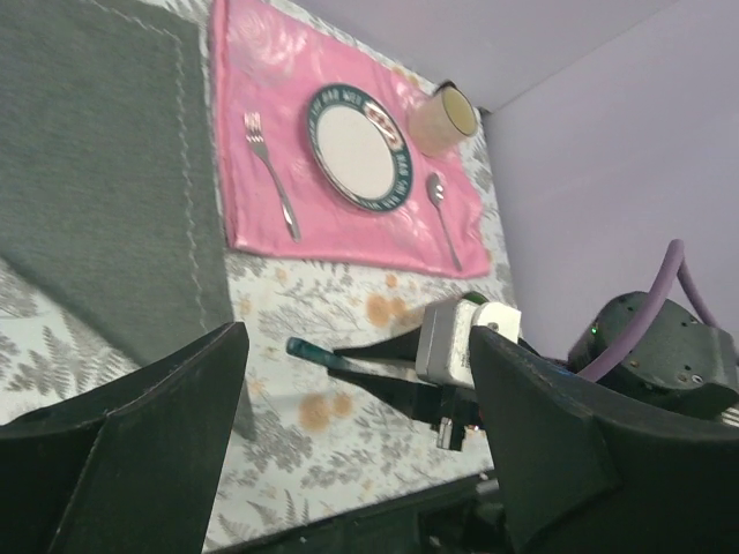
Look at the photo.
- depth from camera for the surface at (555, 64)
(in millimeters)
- About 887 mm.
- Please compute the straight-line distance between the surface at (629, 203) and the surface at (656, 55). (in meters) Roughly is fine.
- Straight line: 0.26 m.
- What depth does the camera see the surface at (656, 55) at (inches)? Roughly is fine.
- Somewhere near 30 in.
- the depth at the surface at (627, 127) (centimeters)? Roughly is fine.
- It's about 80 cm away.
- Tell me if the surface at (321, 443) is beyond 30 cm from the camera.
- yes
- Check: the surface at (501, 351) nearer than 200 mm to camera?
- yes
